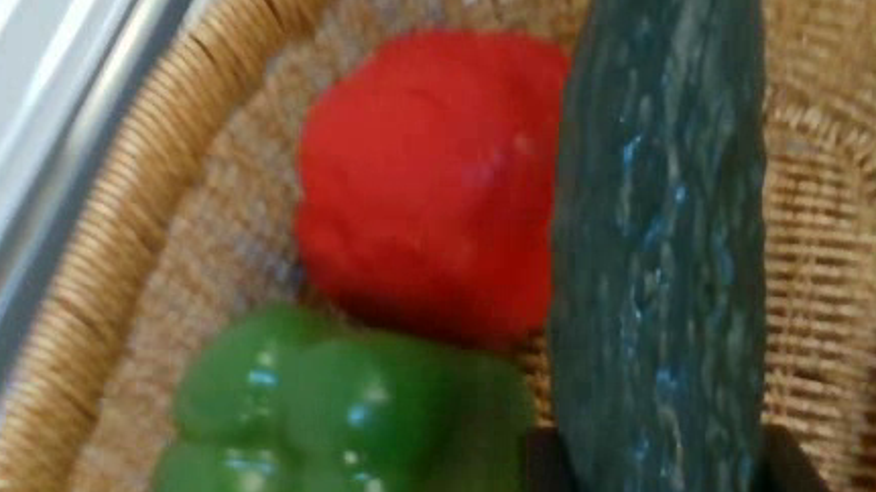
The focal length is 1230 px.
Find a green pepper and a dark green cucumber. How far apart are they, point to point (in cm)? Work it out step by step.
Green pepper: at (328, 436), depth ≈ 24.1 cm
Dark green cucumber: at (657, 314), depth ≈ 15.5 cm
Offset in the image plane ≈ 5.5 cm
Depth offset = 24.1 - 15.5 = 8.6 cm
Distance = sqrt(offset in the image plane^2 + depth offset^2) = sqrt(5.5^2 + 8.6^2) = 10.2 cm
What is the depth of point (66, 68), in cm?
42.3
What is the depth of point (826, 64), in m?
0.324
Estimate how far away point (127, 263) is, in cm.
28.7
